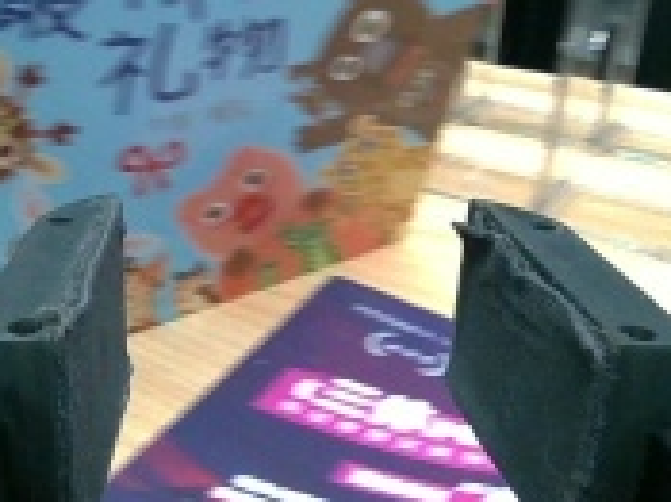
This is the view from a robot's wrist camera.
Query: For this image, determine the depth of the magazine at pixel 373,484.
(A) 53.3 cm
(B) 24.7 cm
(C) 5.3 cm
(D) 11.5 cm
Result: B
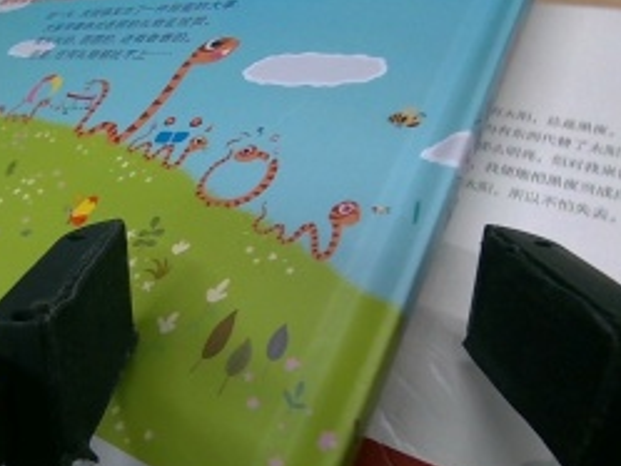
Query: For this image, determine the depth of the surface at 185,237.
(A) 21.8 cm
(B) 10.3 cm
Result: B
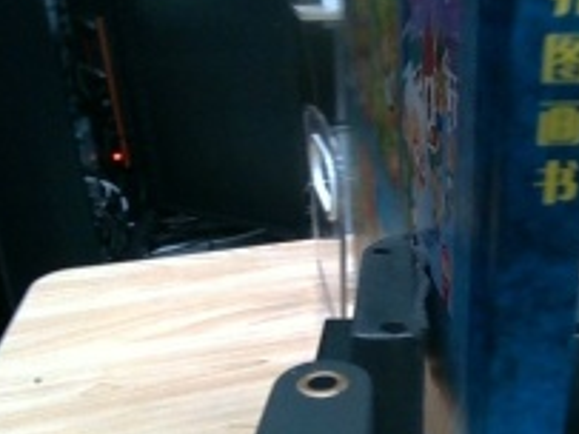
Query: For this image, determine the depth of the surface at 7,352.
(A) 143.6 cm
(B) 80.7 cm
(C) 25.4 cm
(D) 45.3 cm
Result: D
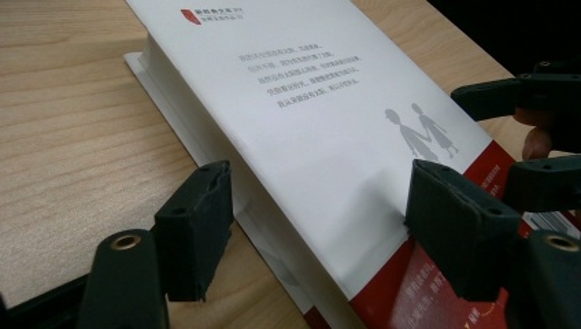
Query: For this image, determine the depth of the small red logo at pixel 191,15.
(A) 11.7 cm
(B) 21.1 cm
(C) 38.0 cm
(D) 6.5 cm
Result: A
